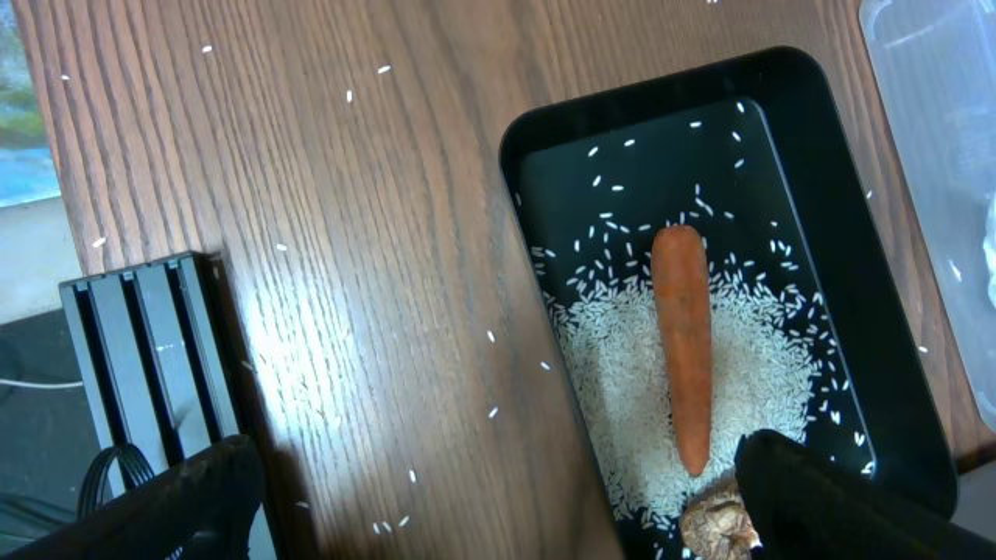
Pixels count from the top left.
Which side would I find the black tray located at (624, 185) on relative to my fingers, left or right?
Answer: With respect to the fingers, the black tray located at (624, 185) is located on the right.
Distance of the carrot located at (682, 343) from the gripper fingertips? Give it in millimeters.
Answer: The distance from the fingertips to the carrot located at (682, 343) is 197 mm.
